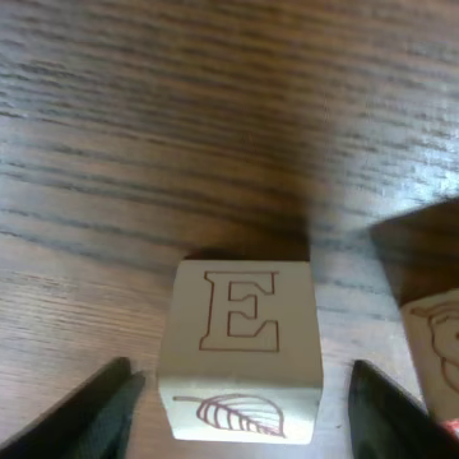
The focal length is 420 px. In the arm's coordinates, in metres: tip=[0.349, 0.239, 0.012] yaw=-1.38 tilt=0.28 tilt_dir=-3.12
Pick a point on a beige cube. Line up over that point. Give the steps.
Beige cube: pixel (240, 378)
Spot straight below the gripper: (237, 380)
Gap right in the picture ≈ 0.001 m
Gap up in the picture ≈ 0.022 m
Picture right, in the arm's axes = (cos(yaw), sin(yaw)) = (cos(-1.38), sin(-1.38)) = (0.190, -0.982)
Picture up, in the arm's axes = (-sin(yaw), cos(yaw)) = (0.982, 0.190)
Move = gap right × picture right + gap up × picture up = 0.001 × (0.190, -0.982) + 0.022 × (0.982, 0.190) = (0.022, 0.003) m
Goal = tip + move = (0.349, 0.239) + (0.022, 0.003) = (0.371, 0.242) m
Distance to move = √(0.022² + 0.003²) = 0.022 m
Already lined up (within 0.02 m)? 0.022 ≥ 0.02, so no
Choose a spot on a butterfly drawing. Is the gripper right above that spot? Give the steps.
Butterfly drawing: pixel (235, 412)
Spot straight below the gripper: (237, 380)
Gap right in the picture ≈ 0.000 m
Gap up in the picture ≈ 0.012 m (measured parallel to the ground, though from here the point appears below the landing spot)
Picture right, in the arm's axes = (cos(yaw), sin(yaw)) = (cos(-1.38), sin(-1.38)) = (0.190, -0.982)
Picture up, in the arm's axes = (-sin(yaw), cos(yaw)) = (0.982, 0.190)
Move = gap right × picture right + gap up × picture up = 0.000 × (0.190, -0.982) + 0.012 × (0.982, 0.190) = (0.012, 0.002) m
Goal = tip + move = (0.349, 0.239) + (0.012, 0.002) = (0.361, 0.241) m
Distance to move = √(0.012² + 0.002²) = 0.012 m
Lined up (within 0.02 m)? 0.012 < 0.02, so yes
